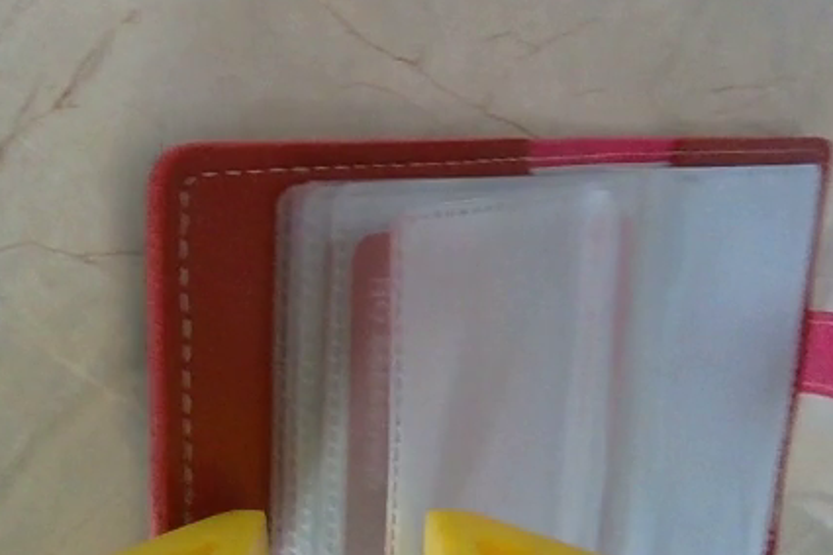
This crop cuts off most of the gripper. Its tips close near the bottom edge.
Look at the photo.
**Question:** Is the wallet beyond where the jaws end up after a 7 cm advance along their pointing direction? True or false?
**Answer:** False.

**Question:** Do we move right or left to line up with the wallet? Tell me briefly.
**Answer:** Going by the photo, right.

